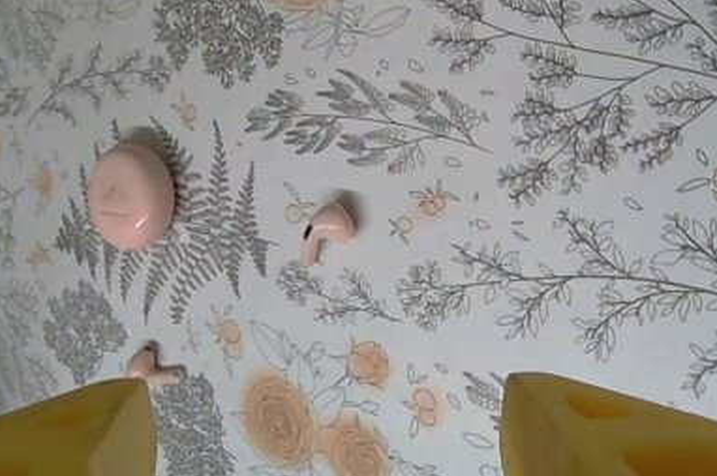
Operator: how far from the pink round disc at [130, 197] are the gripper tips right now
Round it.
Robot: 26 cm
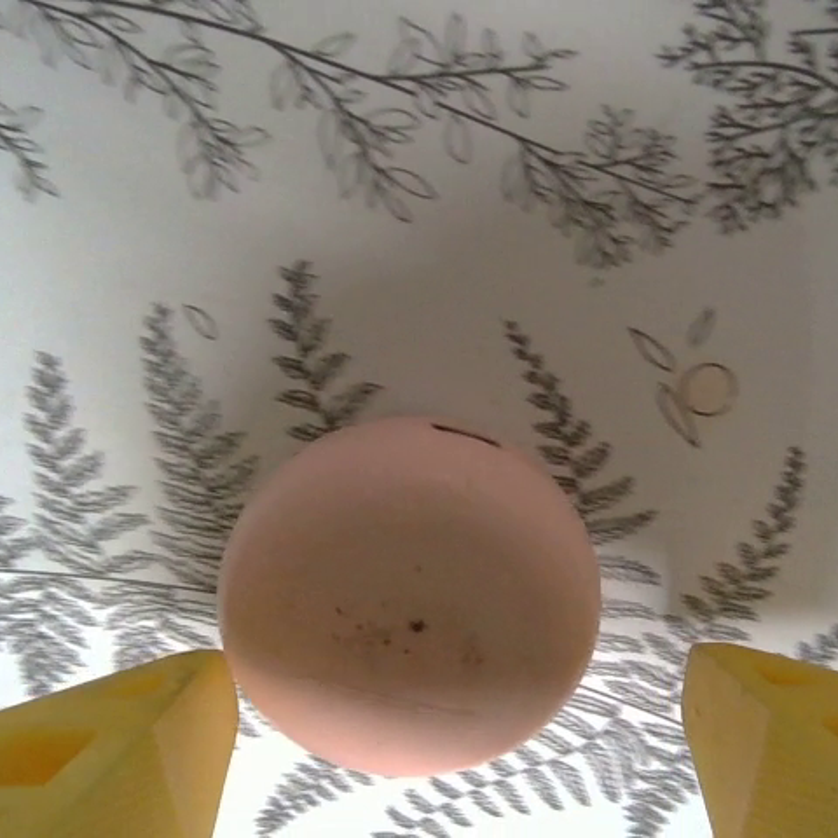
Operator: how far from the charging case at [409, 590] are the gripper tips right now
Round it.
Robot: 2 cm
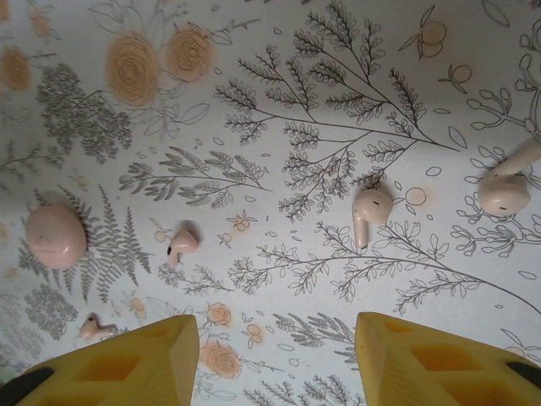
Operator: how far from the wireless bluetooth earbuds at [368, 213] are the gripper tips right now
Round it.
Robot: 8 cm
